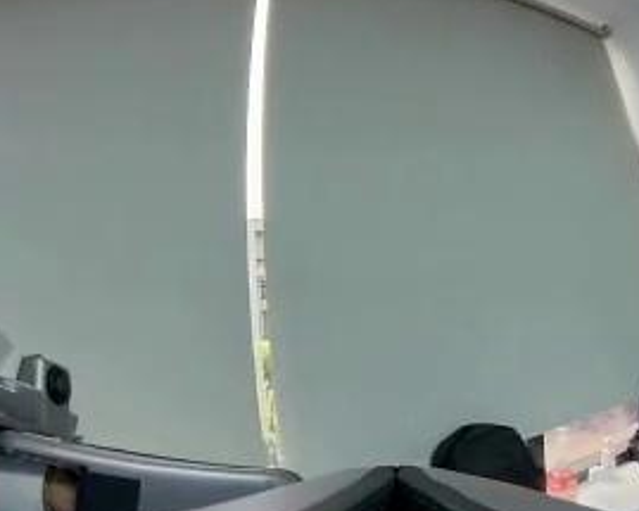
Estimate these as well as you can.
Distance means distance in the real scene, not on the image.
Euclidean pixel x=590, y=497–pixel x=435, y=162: 131.1 centimetres
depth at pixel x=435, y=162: 110.7 centimetres
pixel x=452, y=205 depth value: 108.4 centimetres
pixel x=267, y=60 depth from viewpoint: 110.6 centimetres
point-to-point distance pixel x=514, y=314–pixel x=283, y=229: 77.4 centimetres
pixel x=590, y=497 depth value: 86.0 centimetres
